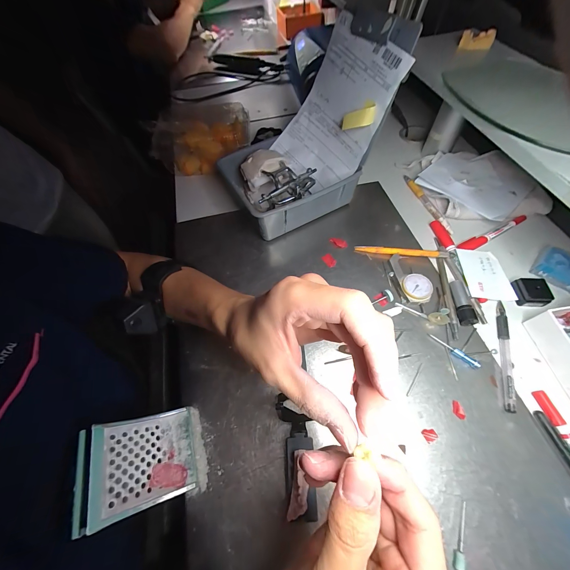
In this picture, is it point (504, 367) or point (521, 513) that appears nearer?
point (521, 513)

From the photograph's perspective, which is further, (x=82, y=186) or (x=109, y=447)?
(x=82, y=186)

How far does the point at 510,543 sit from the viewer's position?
21.9 cm

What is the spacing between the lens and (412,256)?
37.1cm

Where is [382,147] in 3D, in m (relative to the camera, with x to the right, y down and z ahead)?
(0.208, -0.293, 0.539)

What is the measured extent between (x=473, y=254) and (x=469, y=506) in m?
0.297

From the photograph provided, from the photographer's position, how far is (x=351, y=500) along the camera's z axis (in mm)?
114

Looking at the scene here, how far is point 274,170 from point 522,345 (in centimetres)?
39.9

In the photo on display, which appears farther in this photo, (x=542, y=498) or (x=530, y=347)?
(x=530, y=347)

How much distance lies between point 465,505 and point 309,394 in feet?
0.756

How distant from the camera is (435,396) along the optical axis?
10.97 inches

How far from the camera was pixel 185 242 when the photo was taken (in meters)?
0.421

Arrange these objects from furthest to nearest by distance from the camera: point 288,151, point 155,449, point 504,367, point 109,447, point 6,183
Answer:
point 6,183 > point 288,151 > point 504,367 > point 155,449 > point 109,447

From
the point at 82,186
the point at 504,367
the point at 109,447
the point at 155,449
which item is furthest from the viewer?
the point at 82,186

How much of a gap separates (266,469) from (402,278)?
279mm

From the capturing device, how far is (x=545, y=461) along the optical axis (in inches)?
9.67

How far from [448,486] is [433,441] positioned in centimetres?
3.6

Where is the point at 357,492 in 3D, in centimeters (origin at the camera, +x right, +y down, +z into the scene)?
(3.2, 9.3, 11.3)

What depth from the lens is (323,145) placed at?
42.4 cm

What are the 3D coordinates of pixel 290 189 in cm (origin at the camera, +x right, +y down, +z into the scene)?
(0.8, -13.9, 36.7)

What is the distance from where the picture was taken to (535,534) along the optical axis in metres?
0.222

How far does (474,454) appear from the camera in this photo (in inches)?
9.89

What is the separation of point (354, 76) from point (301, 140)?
0.117 m
